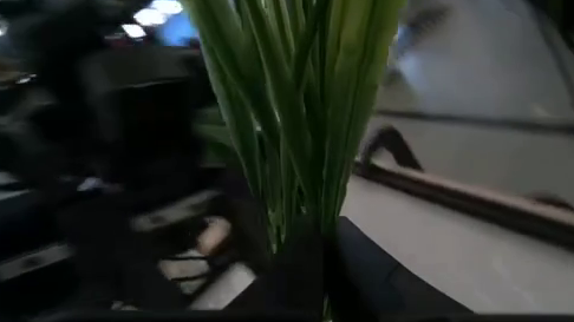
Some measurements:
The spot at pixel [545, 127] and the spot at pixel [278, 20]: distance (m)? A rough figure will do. 1.99m
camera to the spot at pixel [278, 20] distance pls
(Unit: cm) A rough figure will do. 9cm
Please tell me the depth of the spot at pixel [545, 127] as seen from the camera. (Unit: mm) 1695mm
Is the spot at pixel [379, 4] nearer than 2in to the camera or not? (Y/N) N
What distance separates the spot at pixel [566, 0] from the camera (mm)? 1967mm
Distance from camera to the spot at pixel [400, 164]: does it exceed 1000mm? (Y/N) N
